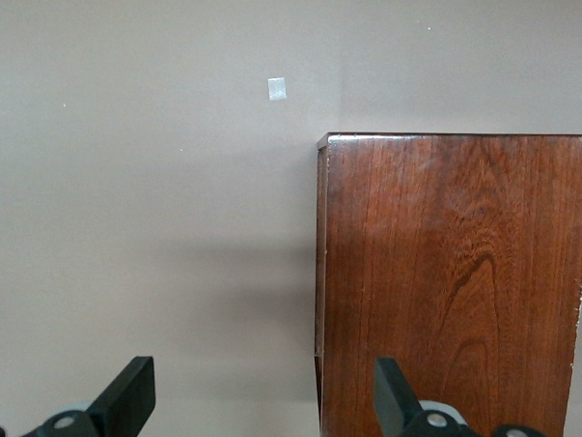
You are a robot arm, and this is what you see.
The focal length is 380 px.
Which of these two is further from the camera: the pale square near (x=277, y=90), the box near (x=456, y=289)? the pale square
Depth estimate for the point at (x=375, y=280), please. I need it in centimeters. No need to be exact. 37 centimeters
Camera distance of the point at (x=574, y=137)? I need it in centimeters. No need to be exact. 34 centimeters
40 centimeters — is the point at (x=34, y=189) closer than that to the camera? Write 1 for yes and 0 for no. 0
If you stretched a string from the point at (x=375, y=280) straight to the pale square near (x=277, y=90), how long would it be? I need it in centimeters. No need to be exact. 32 centimeters
